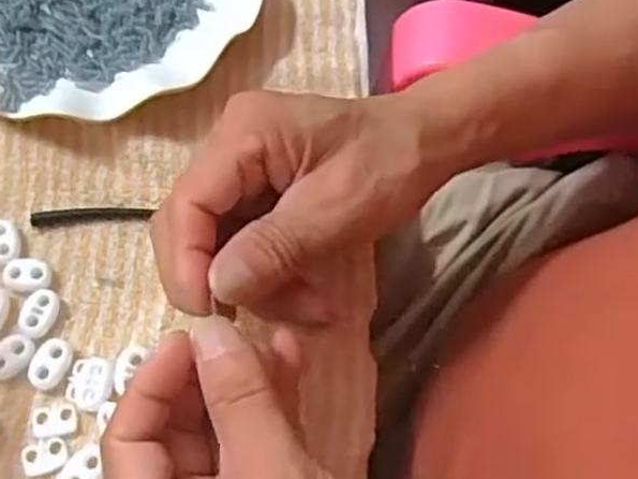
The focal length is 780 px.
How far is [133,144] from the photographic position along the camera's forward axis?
1.205ft

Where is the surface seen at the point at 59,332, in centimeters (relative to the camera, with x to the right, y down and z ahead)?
(-11.4, 4.1, 33.1)

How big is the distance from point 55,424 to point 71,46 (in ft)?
0.623

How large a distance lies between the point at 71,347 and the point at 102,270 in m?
0.039

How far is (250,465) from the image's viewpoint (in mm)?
239

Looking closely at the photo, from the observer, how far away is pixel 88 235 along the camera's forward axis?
1.156ft

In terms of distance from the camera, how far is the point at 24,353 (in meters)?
0.321

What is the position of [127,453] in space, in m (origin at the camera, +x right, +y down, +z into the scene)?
(-0.064, 0.071, 0.257)

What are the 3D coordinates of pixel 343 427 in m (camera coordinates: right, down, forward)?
(0.008, 0.075, 0.327)

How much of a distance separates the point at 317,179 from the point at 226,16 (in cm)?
14.4

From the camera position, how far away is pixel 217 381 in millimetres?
259

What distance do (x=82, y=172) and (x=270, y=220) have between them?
12.5 centimetres

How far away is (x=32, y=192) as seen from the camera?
0.359m

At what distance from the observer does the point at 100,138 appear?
369mm

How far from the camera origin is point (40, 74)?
371 millimetres

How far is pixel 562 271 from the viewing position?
0.345 m

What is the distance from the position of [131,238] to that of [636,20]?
0.237 m
